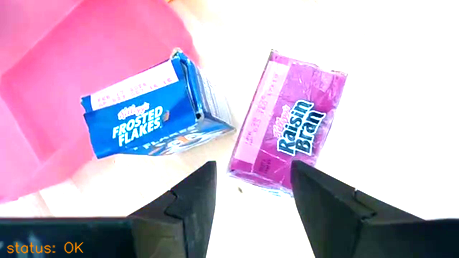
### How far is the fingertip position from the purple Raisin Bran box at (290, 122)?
roughly 3.3 centimetres

